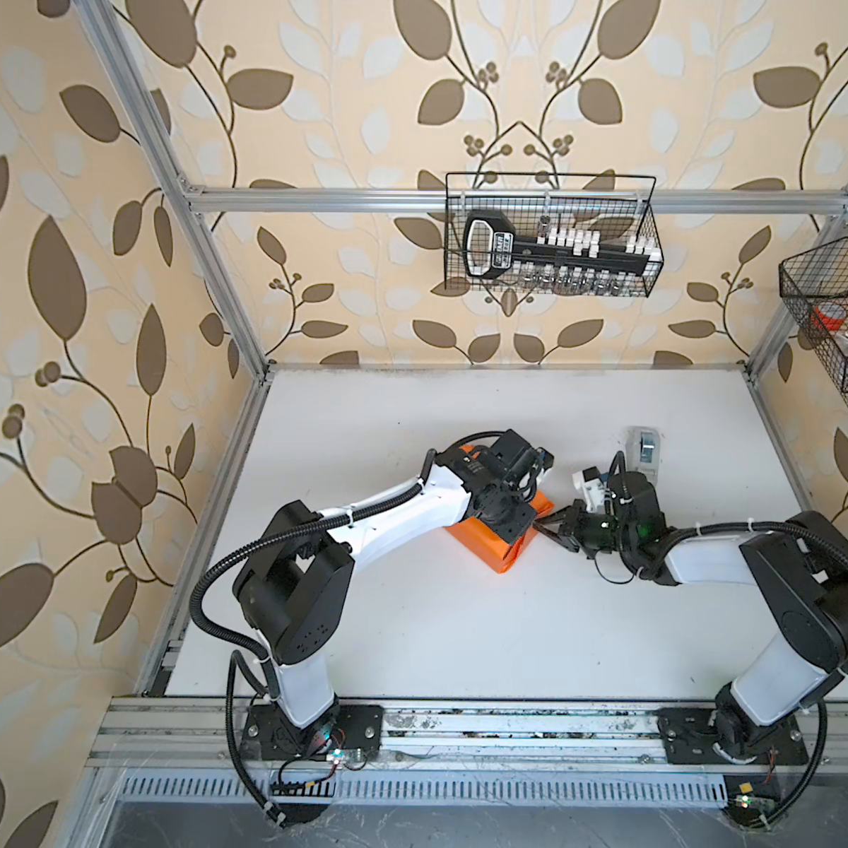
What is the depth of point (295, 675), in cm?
55.1
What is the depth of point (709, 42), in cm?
76.4
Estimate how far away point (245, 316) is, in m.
1.16
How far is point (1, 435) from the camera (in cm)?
60.3
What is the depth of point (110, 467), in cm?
78.6
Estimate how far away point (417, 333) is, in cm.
118.8
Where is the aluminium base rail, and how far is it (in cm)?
(150, 752), 74.2 cm
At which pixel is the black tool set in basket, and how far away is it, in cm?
(490, 249), 86.1 cm
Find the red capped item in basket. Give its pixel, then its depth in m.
(829, 312), 0.886 m
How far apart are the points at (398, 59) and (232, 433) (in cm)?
81.9
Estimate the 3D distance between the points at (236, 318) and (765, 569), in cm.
108.7
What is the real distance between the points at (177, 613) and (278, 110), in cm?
86.9
